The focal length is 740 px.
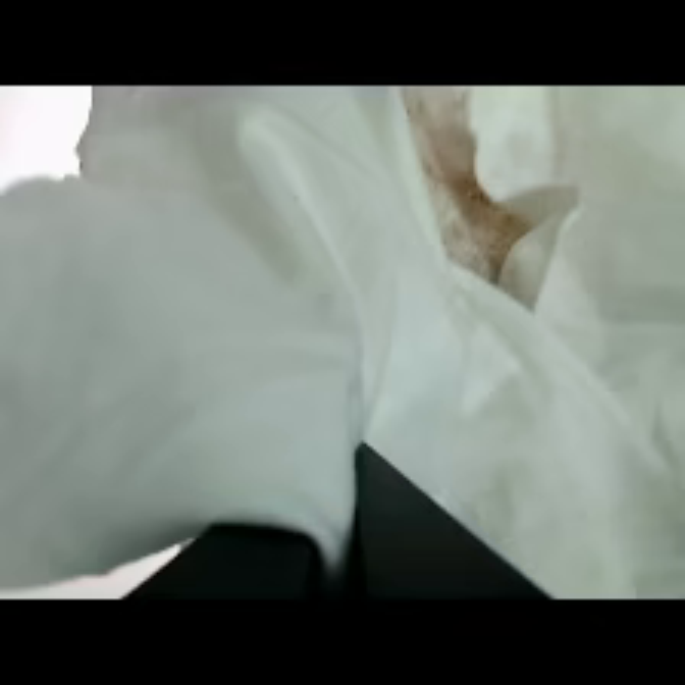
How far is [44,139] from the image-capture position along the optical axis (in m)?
0.307

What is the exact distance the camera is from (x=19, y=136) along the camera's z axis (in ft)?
1.003

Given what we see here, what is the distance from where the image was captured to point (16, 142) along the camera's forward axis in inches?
12.04
